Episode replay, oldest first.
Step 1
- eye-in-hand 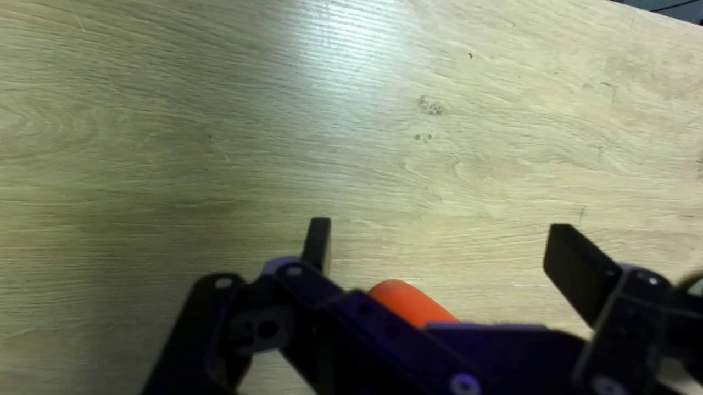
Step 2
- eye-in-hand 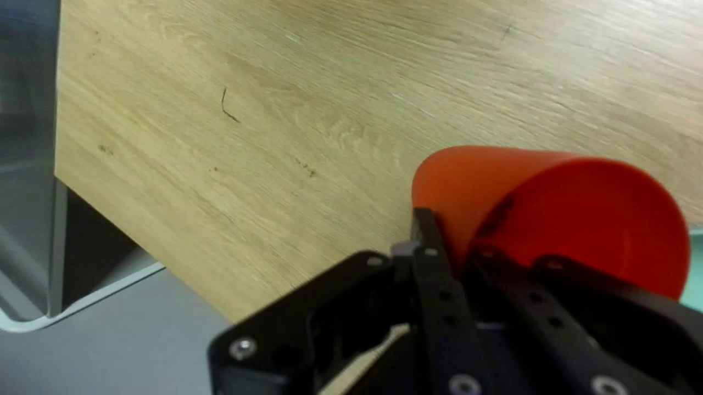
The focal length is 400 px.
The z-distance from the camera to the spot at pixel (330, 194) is 41.8 cm.
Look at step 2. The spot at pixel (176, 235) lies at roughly 55.0 cm from the camera.
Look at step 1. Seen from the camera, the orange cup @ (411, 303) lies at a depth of 33.3 cm.
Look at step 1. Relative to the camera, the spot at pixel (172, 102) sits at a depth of 30.0 cm.
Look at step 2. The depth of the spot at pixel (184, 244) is 54.7 cm.
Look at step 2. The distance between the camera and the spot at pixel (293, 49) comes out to 38.9 cm.
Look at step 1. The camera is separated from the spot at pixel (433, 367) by 7.3 cm.
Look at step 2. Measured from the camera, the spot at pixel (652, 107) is 27.8 cm away.
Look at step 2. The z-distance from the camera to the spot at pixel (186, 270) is 56.3 cm.
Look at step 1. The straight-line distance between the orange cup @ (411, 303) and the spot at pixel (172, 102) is 24.4 cm.
